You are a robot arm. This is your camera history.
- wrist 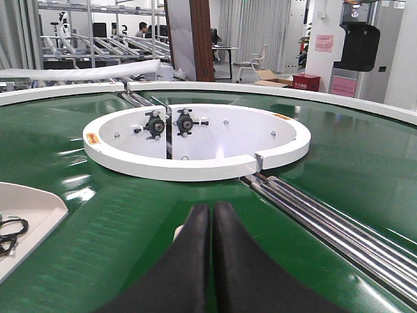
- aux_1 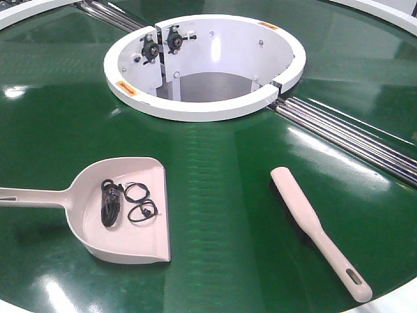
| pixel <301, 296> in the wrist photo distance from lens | 2.5 inches. |
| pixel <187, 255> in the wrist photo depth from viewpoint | 3.2 inches. |
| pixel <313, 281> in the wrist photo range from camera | 16.7 inches. |
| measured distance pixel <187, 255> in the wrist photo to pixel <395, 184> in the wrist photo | 29.9 inches. |
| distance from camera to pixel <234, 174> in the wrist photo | 27.5 inches. |
